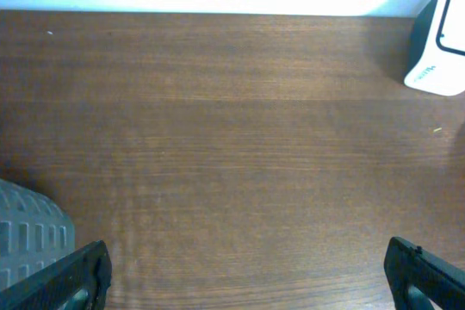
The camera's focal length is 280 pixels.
Q1. How far left/right must the TCP travel to sit in line with the gray slotted basket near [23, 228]? Don't use digits.
A1. Left nineteen centimetres

Q2. I need the approach-axis distance from the fingertips to the gray slotted basket. Don't use digits.
A2. Eleven centimetres

